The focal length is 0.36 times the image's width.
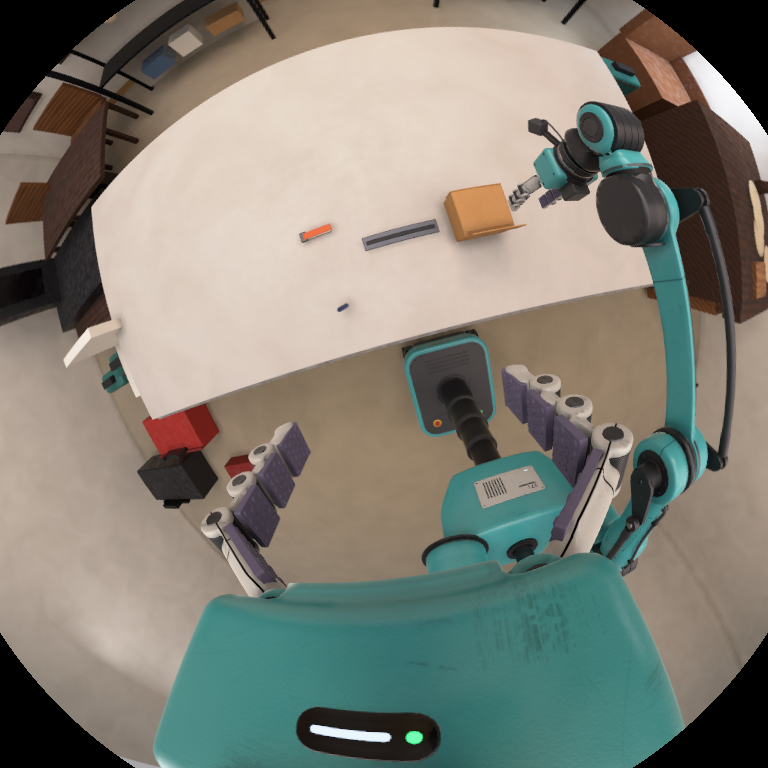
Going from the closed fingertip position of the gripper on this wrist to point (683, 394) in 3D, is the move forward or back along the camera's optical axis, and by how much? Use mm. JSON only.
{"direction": "forward", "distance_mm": 47}

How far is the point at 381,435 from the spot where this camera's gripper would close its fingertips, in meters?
1.781

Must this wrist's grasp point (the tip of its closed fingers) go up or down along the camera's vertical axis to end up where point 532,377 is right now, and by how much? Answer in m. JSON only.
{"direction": "up", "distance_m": 0.019}

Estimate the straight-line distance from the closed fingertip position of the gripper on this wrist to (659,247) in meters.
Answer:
0.350

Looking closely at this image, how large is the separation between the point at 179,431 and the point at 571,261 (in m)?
2.519

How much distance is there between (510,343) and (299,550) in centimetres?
281.6

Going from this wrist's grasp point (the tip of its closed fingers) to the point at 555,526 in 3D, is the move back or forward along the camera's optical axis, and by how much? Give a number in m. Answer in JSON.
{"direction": "back", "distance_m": 0.099}

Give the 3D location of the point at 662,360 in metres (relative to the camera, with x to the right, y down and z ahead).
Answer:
(2.534, -0.214, 1.586)

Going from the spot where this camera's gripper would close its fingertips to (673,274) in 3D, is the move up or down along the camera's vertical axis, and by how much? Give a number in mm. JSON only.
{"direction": "up", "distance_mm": 139}

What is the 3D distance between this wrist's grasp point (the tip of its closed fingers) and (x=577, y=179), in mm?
391

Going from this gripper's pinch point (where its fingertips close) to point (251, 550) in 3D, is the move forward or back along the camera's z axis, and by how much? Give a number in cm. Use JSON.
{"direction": "back", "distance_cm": 7.7}

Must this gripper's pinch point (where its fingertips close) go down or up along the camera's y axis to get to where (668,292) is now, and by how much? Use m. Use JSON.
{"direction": "up", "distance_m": 0.123}

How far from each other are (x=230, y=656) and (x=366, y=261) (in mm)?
887

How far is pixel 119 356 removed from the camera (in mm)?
1141

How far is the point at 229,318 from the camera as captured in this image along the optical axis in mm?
875

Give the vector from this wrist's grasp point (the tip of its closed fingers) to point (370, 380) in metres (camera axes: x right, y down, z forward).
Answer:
(-0.094, -0.039, 1.597)

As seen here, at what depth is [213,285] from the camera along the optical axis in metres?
0.828

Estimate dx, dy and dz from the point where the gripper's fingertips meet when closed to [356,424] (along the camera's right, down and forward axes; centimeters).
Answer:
(-19.7, 26.1, 172.0)

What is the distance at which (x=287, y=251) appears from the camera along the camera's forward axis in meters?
0.789

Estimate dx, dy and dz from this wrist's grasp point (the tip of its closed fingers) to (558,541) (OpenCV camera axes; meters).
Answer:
(0.034, 0.022, -0.098)
